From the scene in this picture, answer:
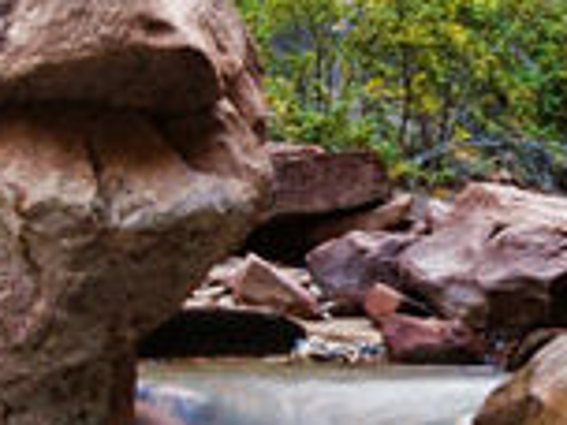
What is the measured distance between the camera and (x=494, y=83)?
2619 centimetres

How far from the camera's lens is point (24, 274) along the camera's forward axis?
18.1 ft

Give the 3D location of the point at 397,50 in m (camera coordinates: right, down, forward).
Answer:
(1.50, -2.11, 23.89)

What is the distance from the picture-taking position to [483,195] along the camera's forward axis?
46.6 feet

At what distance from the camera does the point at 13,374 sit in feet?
18.4

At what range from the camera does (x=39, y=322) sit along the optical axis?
18.1 feet

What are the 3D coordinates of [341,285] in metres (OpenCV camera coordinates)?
(0.43, 0.53, 13.37)

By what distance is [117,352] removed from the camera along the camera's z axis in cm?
594

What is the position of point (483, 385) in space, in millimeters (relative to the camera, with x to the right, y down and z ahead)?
(973, 841, 8840)

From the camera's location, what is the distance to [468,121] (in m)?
26.9

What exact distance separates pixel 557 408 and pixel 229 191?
160 cm

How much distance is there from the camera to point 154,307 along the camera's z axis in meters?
5.93

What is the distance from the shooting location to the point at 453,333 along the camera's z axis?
445 inches
